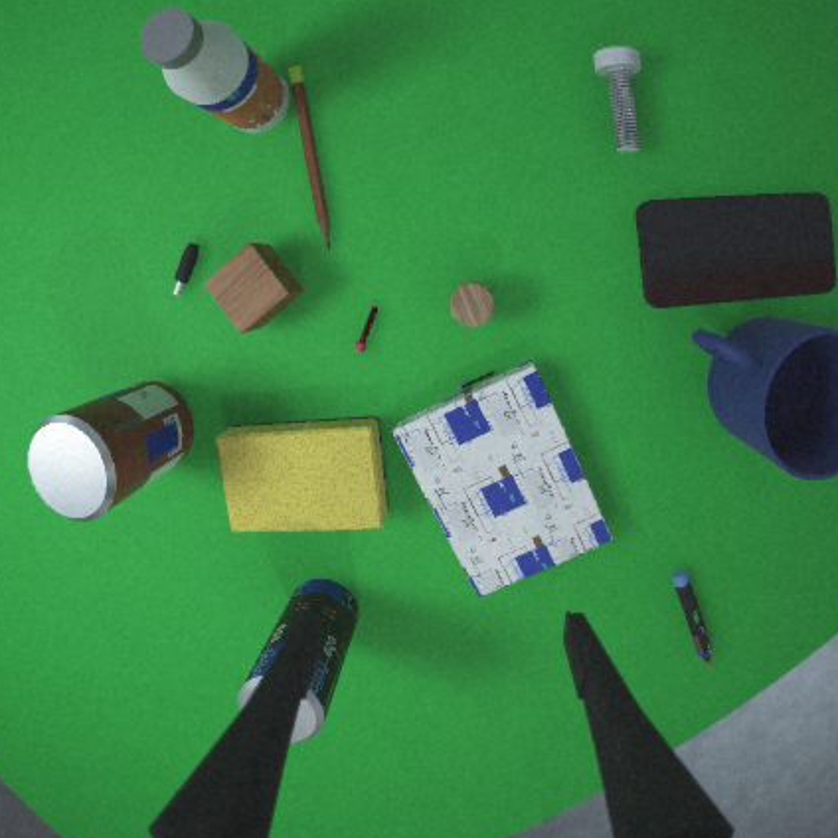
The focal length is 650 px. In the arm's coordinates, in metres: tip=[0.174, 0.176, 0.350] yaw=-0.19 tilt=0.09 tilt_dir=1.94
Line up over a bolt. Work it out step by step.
Bolt: at (366, 331)
Going straight down, the gripper lands at: (462, 405)
Offset right in the picture ≈ -0.063 m
Offset up in the picture ≈ 0.046 m
Picture right, in the arm's axes = (cos(yaw), sin(yaw)) = (cos(-0.19), sin(-0.19)) = (0.982, -0.189)
Picture up, in the arm's axes = (-sin(yaw), cos(yaw)) = (0.189, 0.982)
Move = offset right × picture right + offset up × picture up = -0.063 × (0.982, -0.189) + 0.046 × (0.189, 0.982) = (-0.053, 0.057) m
New position = tip + move = (0.174, 0.176) + (-0.053, 0.057) = (0.121, 0.233) m
Length of the move = √((-0.053)² + 0.057²) = 0.078 m
Lined up before moving (within 0.02 m)? 0.078 ≥ 0.02, so no
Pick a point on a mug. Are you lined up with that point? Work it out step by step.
Mug: at (803, 396)
Going straight down, the gripper lands at: (462, 405)
Offset right in the picture ≈ 0.248 m
Offset up in the picture ≈ 0.002 m
Picture right, in the arm's axes = (cos(yaw), sin(yaw)) = (cos(-0.19), sin(-0.19)) = (0.982, -0.189)
Picture up, in the arm's axes = (-sin(yaw), cos(yaw)) = (0.189, 0.982)
Move = offset right × picture right + offset up × picture up = 0.248 × (0.982, -0.189) + 0.002 × (0.189, 0.982) = (0.244, -0.045) m
New position = tip + move = (0.174, 0.176) + (0.244, -0.045) = (0.418, 0.131) m
Length of the move = √(0.244² + (-0.045)²) = 0.248 m
Lined up (within 0.02 m)? 0.248 ≥ 0.02, so no
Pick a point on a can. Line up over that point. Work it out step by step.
Can: at (335, 645)
Going straight down, the gripper lands at: (462, 405)
Offset right in the picture ≈ -0.079 m
Offset up in the picture ≈ -0.150 m
Picture right, in the arm's axes = (cos(yaw), sin(yaw)) = (cos(-0.19), sin(-0.19)) = (0.982, -0.189)
Picture up, in the arm's axes = (-sin(yaw), cos(yaw)) = (0.189, 0.982)
Move = offset right × picture right + offset up × picture up = -0.079 × (0.982, -0.189) + (-0.150) × (0.189, 0.982) = (-0.106, -0.132) m
New position = tip + move = (0.174, 0.176) + (-0.106, -0.132) = (0.068, 0.044) m
Length of the move = √((-0.106)² + (-0.132)²) = 0.169 m
Lined up before moving (within 0.02 m)? 0.169 ≥ 0.02, so no
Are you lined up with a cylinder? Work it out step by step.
Cylinder: at (473, 303)
Going straight down, the gripper lands at: (462, 405)
Offset right in the picture ≈ 0.007 m
Offset up in the picture ≈ 0.065 m
Picture right, in the arm's axes = (cos(yaw), sin(yaw)) = (cos(-0.19), sin(-0.19)) = (0.982, -0.189)
Picture up, in the arm's axes = (-sin(yaw), cos(yaw)) = (0.189, 0.982)
Move = offset right × picture right + offset up × picture up = 0.007 × (0.982, -0.189) + 0.065 × (0.189, 0.982) = (0.019, 0.063) m
New position = tip + move = (0.174, 0.176) + (0.019, 0.063) = (0.193, 0.239) m
Length of the move = √(0.019² + 0.063²) = 0.066 m
Lined up (within 0.02 m)? 0.066 ≥ 0.02, so no
